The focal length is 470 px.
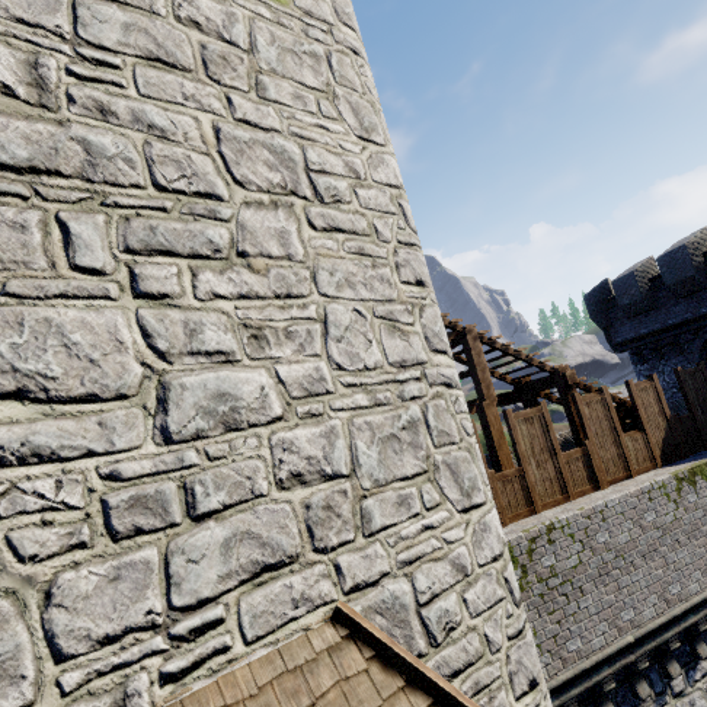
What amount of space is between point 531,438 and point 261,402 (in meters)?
7.81

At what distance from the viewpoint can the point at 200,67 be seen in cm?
495

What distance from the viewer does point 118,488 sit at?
3271 mm

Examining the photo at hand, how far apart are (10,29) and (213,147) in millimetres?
1795

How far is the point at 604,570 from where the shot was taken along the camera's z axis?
9.31m

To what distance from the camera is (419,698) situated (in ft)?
12.5

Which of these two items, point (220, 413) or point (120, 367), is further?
point (220, 413)

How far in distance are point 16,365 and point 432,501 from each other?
13.7 ft

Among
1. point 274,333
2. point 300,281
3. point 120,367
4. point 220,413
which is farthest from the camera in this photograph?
point 300,281

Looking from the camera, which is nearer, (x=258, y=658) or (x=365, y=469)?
(x=258, y=658)

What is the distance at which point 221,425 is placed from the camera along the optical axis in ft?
12.8

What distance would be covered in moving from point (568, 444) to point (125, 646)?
15174mm

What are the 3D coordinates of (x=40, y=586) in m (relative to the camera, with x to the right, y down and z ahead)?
(-2.02, 1.50, 2.81)

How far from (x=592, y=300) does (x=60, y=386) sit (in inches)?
970

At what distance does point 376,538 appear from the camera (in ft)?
15.0

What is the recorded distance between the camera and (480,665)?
496cm

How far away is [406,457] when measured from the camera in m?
5.17

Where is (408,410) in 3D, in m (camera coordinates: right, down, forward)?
(0.61, 0.67, 5.40)

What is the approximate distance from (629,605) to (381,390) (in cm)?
796

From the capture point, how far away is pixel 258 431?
4118 millimetres

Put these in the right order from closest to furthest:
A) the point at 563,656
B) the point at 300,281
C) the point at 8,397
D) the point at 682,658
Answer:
the point at 8,397
the point at 300,281
the point at 563,656
the point at 682,658

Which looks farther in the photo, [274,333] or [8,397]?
[274,333]

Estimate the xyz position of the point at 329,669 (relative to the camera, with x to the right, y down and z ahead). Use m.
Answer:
(-0.20, 2.57, 3.68)
